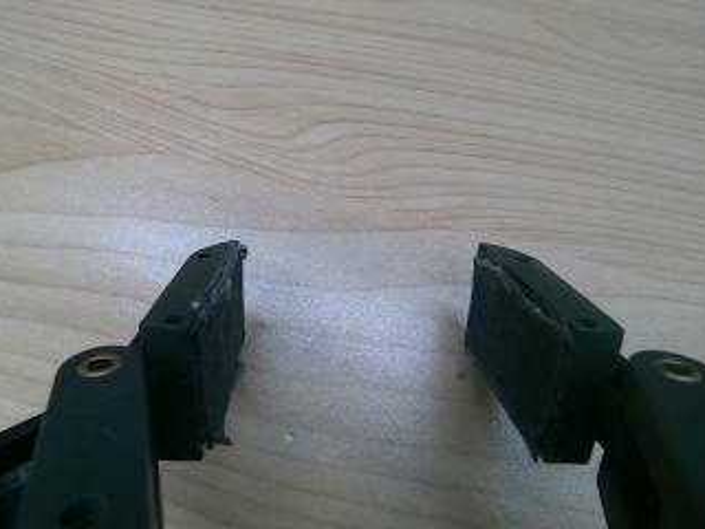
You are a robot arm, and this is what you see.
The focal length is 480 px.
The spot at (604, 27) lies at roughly 17 cm from the camera.
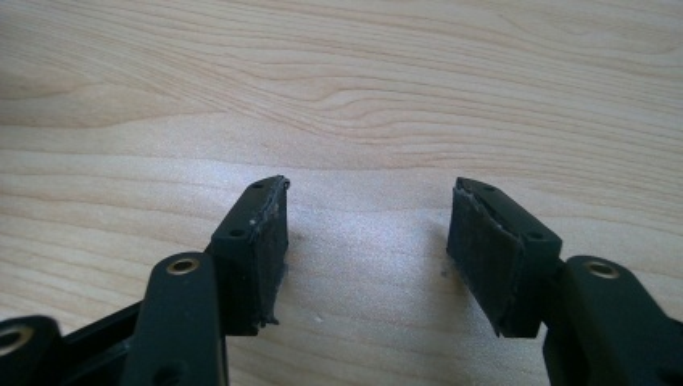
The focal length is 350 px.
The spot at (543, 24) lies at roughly 16 cm from the camera.
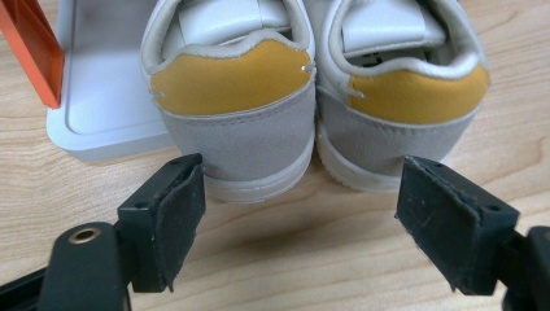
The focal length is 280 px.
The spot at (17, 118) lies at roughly 16 cm from the camera.
